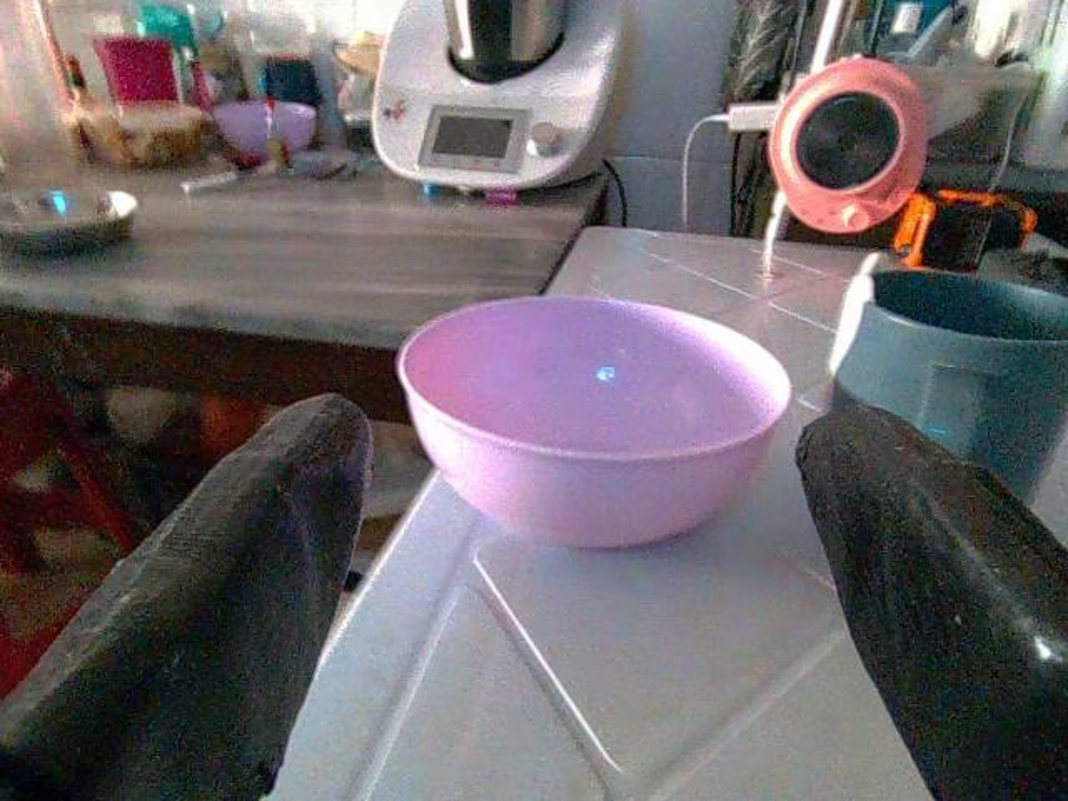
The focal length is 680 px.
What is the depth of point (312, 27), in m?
0.994
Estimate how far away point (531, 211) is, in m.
0.737
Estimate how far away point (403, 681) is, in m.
0.196
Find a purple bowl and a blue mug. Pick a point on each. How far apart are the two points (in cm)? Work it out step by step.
Purple bowl: at (591, 411), depth ≈ 29.3 cm
Blue mug: at (953, 376), depth ≈ 20.5 cm
Offset across the image ≈ 10.4 cm
Depth offset = 29.3 − 20.5 = 8.8 cm
Straight-line distance = √(offset across the image² + depth offset²) = √(10.4² + 8.8²) = 13.6 cm
